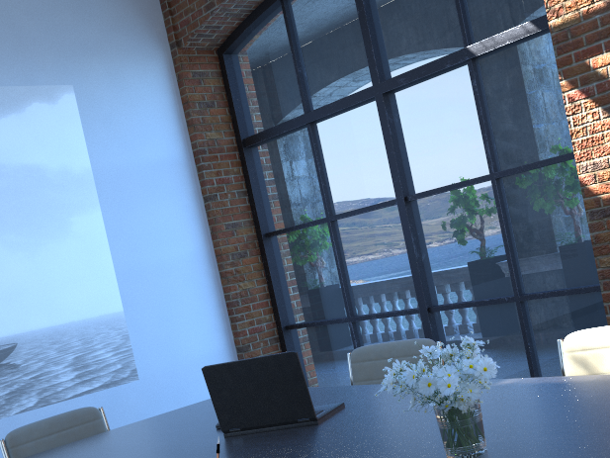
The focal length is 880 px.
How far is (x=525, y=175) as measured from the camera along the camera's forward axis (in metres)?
5.63

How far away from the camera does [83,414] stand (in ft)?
14.0

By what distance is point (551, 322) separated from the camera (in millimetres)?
5615

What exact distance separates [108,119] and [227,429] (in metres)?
4.51

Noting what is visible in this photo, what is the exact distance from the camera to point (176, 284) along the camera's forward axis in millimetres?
7367

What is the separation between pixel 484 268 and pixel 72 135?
3354 mm

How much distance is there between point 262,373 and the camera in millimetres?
3124

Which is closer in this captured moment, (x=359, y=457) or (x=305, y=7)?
(x=359, y=457)

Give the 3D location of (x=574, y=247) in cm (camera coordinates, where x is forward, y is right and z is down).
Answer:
(541, 170, 11)

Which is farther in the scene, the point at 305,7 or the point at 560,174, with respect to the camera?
the point at 305,7

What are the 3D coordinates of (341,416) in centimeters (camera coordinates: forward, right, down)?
(314, 13, 68)

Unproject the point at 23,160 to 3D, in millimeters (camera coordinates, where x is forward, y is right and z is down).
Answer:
(6758, -2074, -495)

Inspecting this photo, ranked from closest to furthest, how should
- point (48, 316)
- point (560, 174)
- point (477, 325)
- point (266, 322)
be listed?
point (560, 174), point (477, 325), point (48, 316), point (266, 322)

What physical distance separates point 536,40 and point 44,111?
3720mm

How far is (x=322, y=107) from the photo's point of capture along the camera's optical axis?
6.95 meters

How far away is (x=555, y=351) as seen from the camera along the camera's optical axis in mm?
5619

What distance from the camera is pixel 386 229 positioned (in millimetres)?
6686

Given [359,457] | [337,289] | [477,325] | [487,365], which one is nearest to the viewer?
[487,365]

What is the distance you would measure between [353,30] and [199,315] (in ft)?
8.71

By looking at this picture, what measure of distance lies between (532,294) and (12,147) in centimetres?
392

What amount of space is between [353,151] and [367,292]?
1.11 metres

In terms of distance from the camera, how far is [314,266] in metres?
7.40
